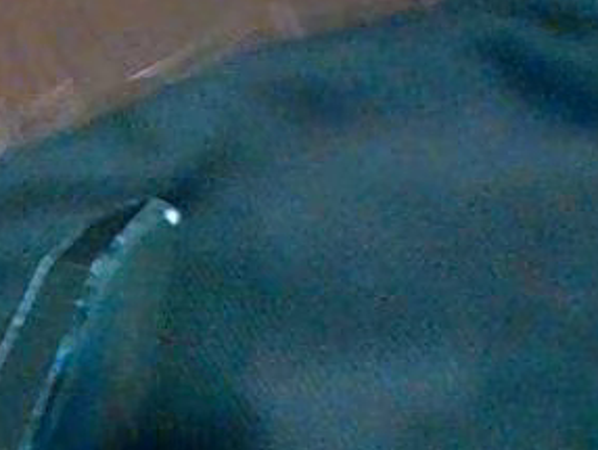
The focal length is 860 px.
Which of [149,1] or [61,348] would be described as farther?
[149,1]

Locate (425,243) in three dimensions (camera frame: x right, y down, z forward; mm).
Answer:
(16, 2, 110)

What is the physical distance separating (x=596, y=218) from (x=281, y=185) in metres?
0.042

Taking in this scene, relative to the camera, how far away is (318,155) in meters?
0.114

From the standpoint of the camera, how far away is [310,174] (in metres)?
0.112

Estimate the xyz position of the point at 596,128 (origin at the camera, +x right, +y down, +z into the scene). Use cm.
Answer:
(4.2, -1.3, 11.6)

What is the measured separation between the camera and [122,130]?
0.119 meters

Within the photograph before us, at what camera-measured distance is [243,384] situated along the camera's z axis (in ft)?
0.331

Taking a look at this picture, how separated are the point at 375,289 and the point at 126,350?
0.107ft

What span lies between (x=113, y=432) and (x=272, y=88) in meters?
0.052

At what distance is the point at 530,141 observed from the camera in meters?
0.115

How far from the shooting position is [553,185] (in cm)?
11.4

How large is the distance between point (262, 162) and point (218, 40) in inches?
1.26

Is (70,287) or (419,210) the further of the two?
(419,210)

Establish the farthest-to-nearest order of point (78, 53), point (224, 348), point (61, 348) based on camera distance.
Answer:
point (78, 53) → point (224, 348) → point (61, 348)

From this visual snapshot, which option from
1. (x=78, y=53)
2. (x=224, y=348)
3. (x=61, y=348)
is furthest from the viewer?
(x=78, y=53)

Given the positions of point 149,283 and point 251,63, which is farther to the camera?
point 251,63

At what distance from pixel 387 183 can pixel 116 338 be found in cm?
4.2

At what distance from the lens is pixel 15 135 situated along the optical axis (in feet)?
0.427

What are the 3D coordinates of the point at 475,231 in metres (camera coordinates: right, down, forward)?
(0.023, 0.001, 0.111)

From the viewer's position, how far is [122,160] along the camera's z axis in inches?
4.54

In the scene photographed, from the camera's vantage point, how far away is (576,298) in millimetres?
108
